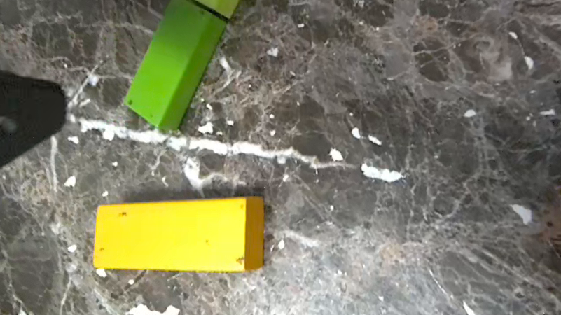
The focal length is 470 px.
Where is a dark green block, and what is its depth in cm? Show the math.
Pixel: (189, 32)
Opposite edges: (148, 120), (200, 8)
Size in pixels = √((200 − 148)² + (120 − 8)²) = 123 px
Actual size ≈ 5.9 cm
Depth = focal length × actual size / size in pixels = 470 × 5.9 / 123 = 22.5 cm
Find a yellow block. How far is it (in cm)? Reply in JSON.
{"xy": [184, 234], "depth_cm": 21.7}
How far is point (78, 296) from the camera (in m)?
0.26
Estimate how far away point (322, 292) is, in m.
0.20
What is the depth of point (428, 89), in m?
0.20
